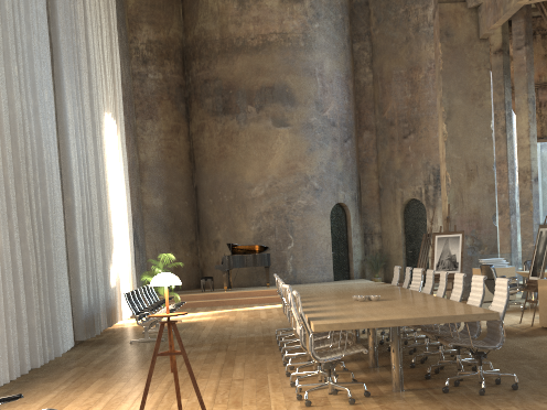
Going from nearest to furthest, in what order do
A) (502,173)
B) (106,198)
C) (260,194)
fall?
(106,198)
(502,173)
(260,194)

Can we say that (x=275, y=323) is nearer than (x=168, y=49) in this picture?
Yes

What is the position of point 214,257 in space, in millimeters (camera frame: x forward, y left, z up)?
(28640, 1727, -1556)

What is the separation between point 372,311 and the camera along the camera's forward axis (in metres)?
9.22

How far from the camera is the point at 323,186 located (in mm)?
28177

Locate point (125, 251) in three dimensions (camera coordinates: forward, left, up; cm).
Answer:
(2201, 332, -107)

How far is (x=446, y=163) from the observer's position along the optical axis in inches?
844

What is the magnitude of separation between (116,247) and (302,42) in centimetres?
1034

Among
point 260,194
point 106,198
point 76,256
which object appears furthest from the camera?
point 260,194

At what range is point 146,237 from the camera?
1099 inches

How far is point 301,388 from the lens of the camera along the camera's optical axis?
9.35m

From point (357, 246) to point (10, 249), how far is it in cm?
1827

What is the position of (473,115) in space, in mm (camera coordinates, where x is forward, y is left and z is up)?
(21499, -4399, 1952)

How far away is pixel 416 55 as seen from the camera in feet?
93.6

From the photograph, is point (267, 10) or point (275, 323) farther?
point (267, 10)

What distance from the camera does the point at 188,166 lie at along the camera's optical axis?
96.2 ft

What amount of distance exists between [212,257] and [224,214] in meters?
1.38

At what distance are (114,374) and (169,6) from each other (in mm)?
19026

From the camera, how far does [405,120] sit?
94.2 feet

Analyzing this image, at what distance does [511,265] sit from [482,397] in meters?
32.6

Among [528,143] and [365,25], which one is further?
[365,25]

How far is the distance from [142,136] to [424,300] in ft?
61.5

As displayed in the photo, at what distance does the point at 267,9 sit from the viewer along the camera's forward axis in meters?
28.0
